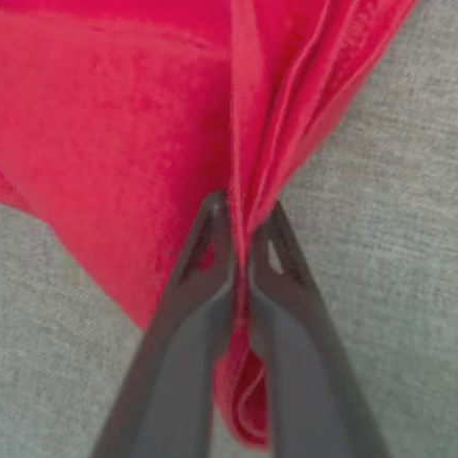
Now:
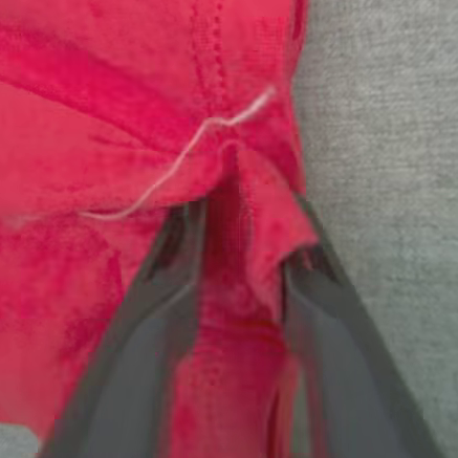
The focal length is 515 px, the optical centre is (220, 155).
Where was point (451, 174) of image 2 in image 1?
out of view
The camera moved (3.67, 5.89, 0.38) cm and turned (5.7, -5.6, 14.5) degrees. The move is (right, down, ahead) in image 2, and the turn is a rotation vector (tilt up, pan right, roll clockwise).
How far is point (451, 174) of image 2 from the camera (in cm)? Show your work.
Same point in image 1: out of view, so can't triangulate
Depth by eye ≈ 9.3 cm
